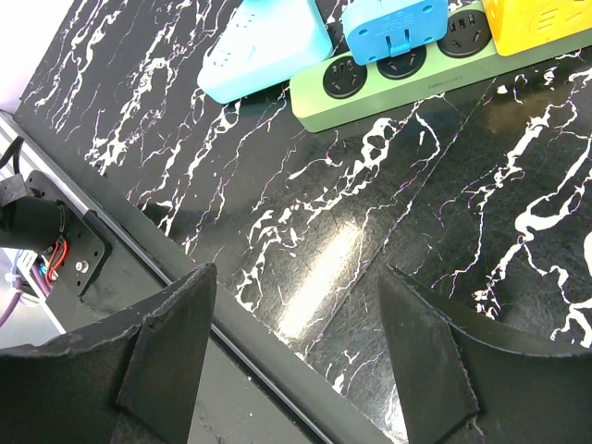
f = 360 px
Would you say the surface at 38,83 lies more than 23cm from where the camera is?
yes

Of the surface at 113,258 and the surface at 552,350, which sits deeper in the scene?
the surface at 113,258

Need to know if the surface at 58,294 is further from the camera than the surface at 252,259.
yes

Need the farther of the surface at 61,211 and the surface at 436,24 from the camera.
the surface at 61,211

Tell me the distance between the surface at 61,211 and the surface at 436,24.
around 43.1cm

